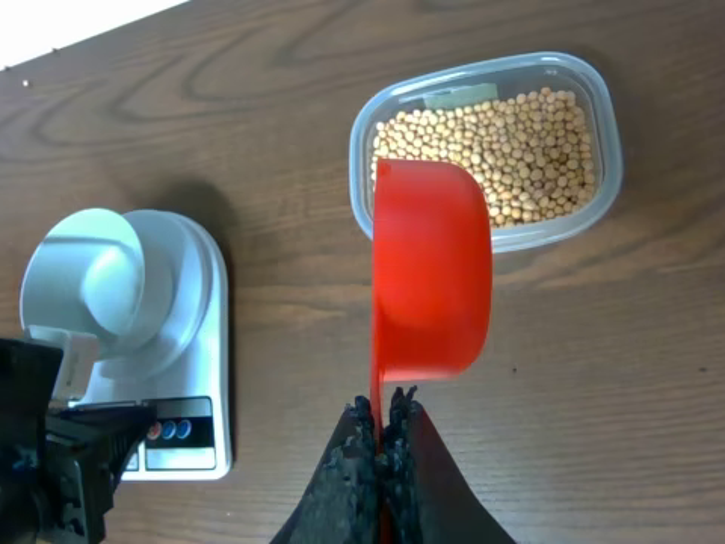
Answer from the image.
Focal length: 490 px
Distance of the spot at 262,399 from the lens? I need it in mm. 387
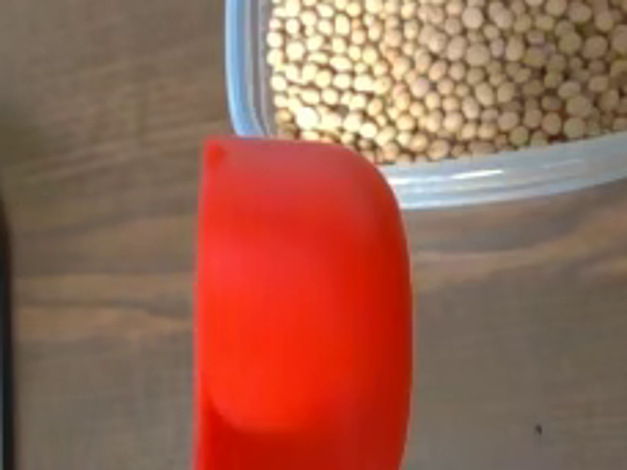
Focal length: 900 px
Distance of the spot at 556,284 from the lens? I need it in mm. 337
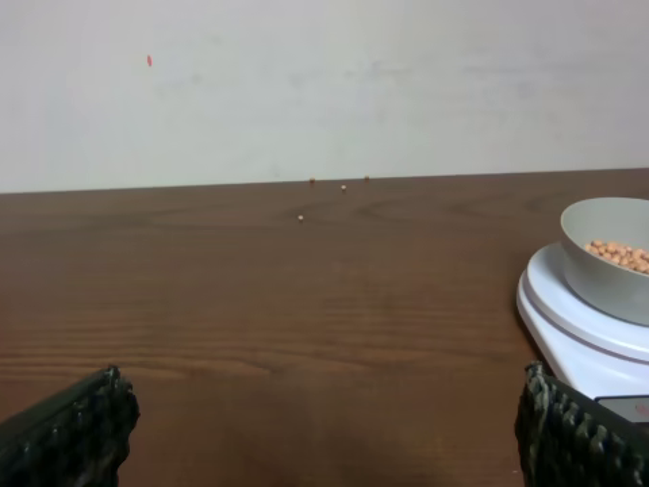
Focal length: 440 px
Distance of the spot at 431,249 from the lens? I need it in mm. 451
